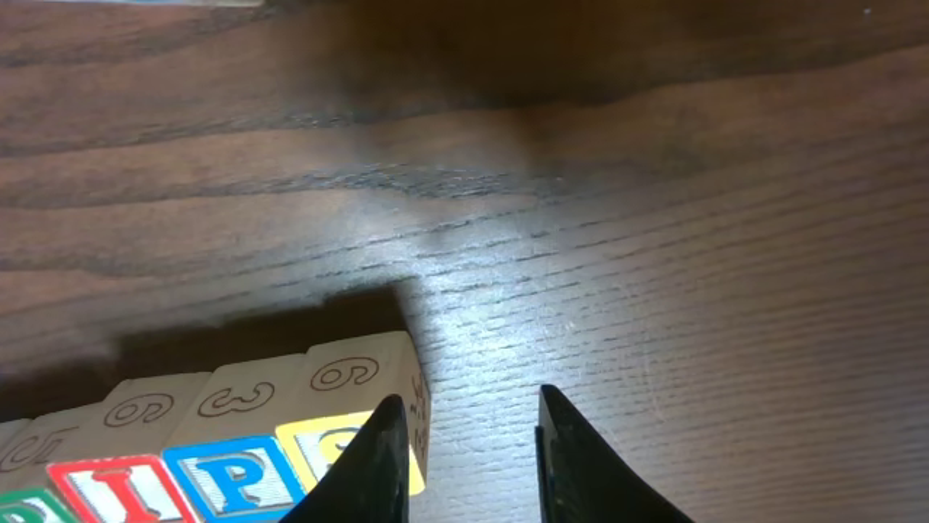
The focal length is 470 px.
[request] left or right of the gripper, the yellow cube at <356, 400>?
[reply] I'd say left.
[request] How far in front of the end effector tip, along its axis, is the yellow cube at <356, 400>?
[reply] It's 1.6 cm.
